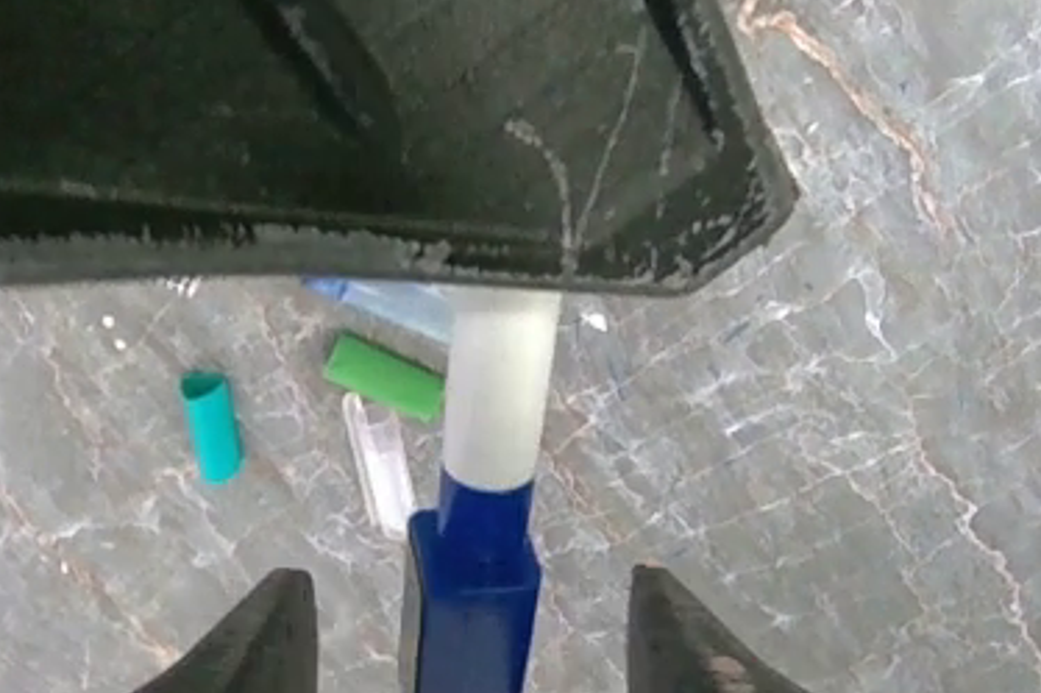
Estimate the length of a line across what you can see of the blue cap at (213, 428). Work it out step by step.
True size ≈ 3.2 cm
Endpoints: (202, 371), (224, 481)
Size in pixels = √((224 - 202)² + (481 - 371)²) = 112 px
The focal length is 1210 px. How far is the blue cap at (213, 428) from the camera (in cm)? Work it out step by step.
Depth = focal length × true size / size in pixels = 1210 × 3.2 / 112 = 34.6 cm
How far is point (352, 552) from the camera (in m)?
0.359
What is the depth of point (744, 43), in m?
0.249
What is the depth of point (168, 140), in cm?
7.4
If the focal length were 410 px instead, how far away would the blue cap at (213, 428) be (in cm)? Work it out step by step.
Depth = focal length × true size / size in pixels = 410 × 3.2 / 112 = 11.7 cm
